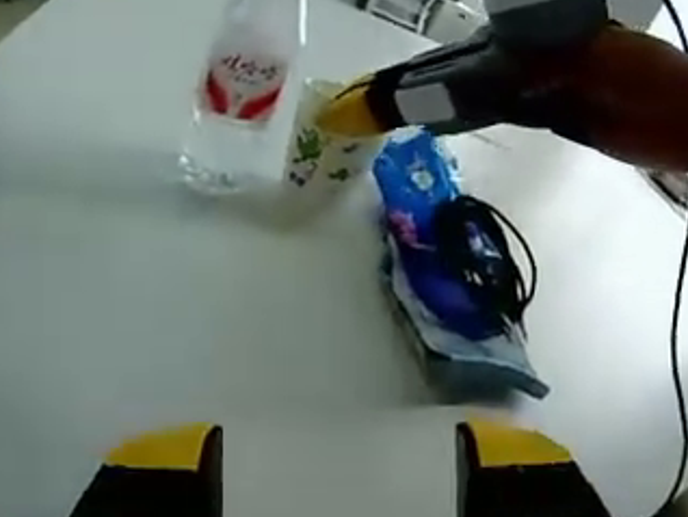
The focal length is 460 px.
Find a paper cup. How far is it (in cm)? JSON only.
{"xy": [323, 165], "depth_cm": 31.1}
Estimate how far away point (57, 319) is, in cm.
18.8
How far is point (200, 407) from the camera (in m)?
0.193
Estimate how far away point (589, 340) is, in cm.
38.5
